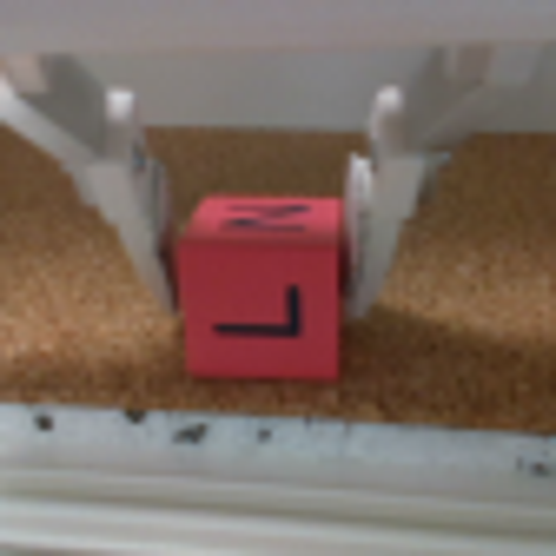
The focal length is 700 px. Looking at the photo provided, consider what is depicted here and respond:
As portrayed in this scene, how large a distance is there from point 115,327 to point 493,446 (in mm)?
102

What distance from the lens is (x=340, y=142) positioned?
416mm

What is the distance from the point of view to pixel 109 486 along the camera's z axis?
0.15m

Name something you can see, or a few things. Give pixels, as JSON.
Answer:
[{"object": "pink block", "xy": [268, 294]}]

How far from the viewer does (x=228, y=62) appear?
43.5 centimetres

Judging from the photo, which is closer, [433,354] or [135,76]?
[433,354]

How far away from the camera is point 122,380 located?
16.5 cm

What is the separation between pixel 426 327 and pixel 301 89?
28.5cm

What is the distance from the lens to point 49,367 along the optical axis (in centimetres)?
17.2

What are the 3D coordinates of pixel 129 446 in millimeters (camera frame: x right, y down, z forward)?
(-35, 38, 158)

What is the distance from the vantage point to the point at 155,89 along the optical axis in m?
0.44

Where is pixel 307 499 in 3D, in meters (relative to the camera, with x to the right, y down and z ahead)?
(0.005, 0.045, 0.141)

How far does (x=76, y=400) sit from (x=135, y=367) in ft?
0.06

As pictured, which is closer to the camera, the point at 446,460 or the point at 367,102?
the point at 446,460

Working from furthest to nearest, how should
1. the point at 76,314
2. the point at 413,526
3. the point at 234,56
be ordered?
1. the point at 234,56
2. the point at 76,314
3. the point at 413,526

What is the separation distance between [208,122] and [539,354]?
0.32 m

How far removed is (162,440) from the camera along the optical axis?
0.515 ft

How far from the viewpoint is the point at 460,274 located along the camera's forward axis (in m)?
0.22
